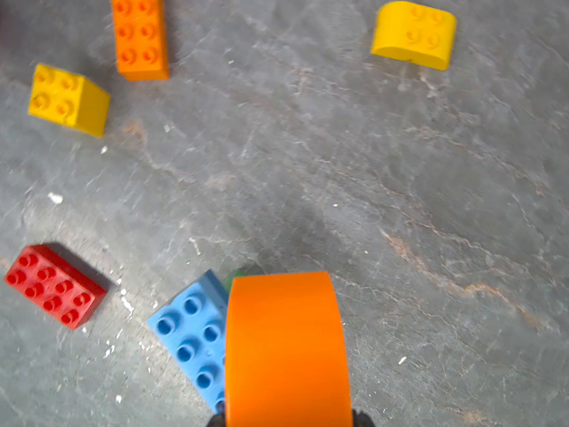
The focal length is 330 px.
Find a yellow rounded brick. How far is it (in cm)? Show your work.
Position in the image: (414, 31)
Edge pixels: (376, 24), (453, 42)
Span in the image = sqrt((453 - 376)^2 + (42 - 24)^2) = 79 px
Physical span: about 6.1 cm
Depth = focal length * physical span / span in the image = 330 * 6.1 / 79 = 25.5 cm
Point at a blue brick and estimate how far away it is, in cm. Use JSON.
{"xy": [187, 325], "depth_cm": 16.6}
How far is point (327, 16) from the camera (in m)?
0.264
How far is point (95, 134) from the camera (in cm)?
25.2
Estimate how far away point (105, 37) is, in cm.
25.6
